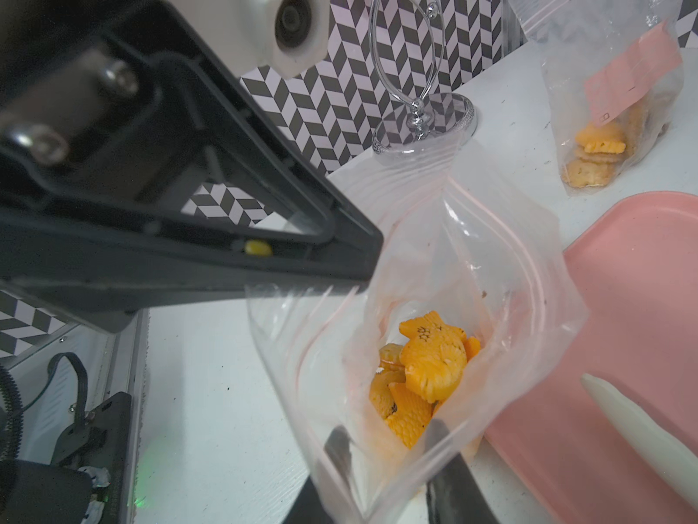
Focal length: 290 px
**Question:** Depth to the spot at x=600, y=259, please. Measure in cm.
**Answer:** 20.8 centimeters.

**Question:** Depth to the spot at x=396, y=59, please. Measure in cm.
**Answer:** 48.7 centimeters.

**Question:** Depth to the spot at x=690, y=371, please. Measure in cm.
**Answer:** 14.8 centimeters.

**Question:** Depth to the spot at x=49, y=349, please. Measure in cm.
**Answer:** 40.7 centimeters.

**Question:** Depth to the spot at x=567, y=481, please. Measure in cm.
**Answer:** 13.9 centimeters.

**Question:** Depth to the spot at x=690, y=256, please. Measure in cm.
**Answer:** 18.5 centimeters.

